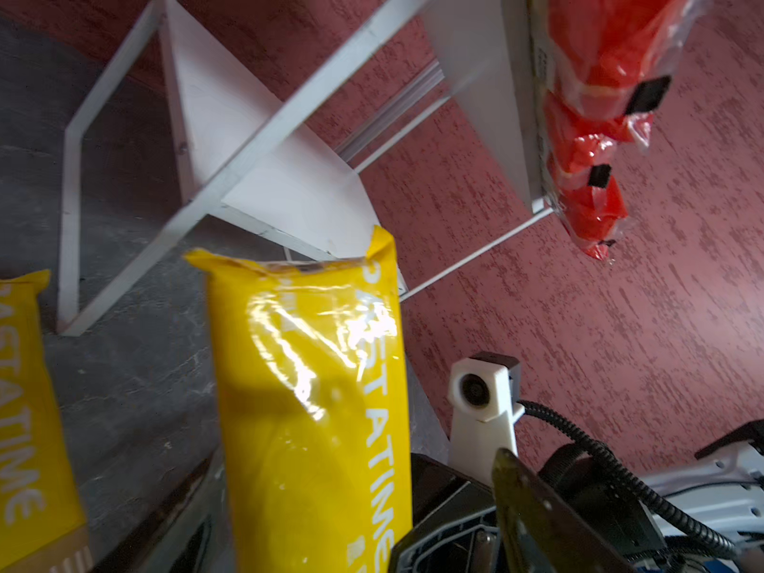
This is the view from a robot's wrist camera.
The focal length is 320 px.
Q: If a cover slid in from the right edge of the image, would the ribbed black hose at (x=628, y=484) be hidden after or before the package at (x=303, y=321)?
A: before
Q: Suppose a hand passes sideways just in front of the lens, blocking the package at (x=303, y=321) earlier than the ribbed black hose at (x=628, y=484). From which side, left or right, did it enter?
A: left
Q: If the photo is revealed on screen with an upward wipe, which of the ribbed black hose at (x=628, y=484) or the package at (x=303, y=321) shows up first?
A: the ribbed black hose
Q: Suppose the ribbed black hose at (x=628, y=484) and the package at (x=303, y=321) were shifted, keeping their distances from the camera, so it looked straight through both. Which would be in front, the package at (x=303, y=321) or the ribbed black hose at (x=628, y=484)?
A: the package
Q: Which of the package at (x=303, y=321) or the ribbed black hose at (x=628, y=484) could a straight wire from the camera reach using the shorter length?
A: the package
